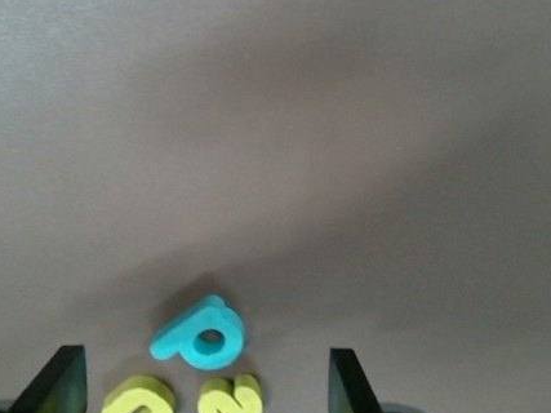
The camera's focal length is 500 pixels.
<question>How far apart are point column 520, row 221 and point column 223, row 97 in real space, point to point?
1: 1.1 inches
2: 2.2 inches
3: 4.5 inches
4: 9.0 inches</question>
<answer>3</answer>
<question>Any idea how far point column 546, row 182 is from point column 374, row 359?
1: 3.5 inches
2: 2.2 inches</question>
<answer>1</answer>
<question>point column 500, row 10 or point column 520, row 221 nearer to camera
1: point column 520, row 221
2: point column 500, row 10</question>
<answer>2</answer>
